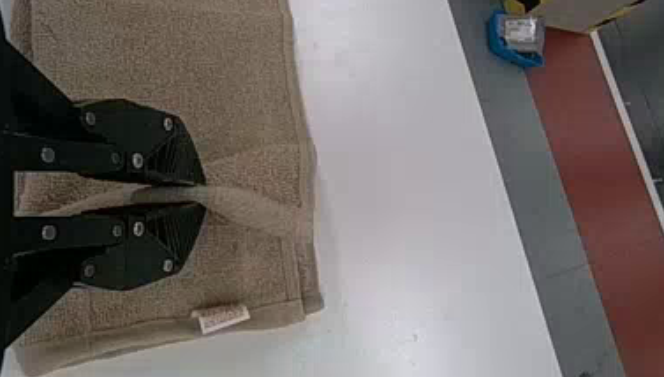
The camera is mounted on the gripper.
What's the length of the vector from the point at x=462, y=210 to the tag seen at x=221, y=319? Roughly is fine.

The distance is about 0.24 m.

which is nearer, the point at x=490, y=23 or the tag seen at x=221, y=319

The tag seen at x=221, y=319.

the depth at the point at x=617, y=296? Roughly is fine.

The camera is 1.86 m from the point at x=617, y=296.

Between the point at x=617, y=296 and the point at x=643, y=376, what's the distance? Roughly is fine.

roughly 0.37 m

